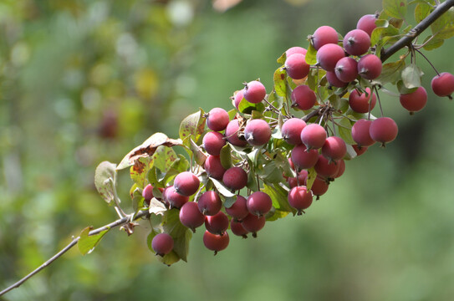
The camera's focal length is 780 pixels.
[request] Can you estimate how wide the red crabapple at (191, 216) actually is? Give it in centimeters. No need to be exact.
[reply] 2cm.
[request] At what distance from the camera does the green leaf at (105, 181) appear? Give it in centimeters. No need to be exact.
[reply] 58cm.
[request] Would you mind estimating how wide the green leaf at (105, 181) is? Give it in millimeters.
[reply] 16mm.
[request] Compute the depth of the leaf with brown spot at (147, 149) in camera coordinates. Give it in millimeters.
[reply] 559mm.
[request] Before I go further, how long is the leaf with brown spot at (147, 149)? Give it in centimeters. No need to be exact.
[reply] 5cm.
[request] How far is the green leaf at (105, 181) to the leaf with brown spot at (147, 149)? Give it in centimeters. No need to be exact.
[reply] 5cm.
